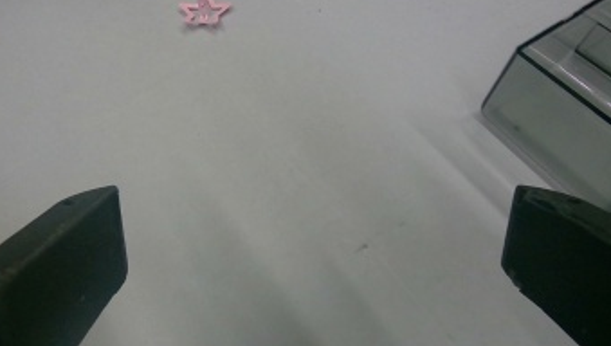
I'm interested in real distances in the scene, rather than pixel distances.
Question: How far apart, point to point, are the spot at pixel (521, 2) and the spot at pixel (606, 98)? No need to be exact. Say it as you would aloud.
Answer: seven centimetres

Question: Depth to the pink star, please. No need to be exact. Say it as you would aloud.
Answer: twenty-one centimetres

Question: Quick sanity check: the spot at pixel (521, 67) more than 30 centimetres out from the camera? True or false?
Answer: false

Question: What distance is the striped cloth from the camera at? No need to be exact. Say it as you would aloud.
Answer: not in the image

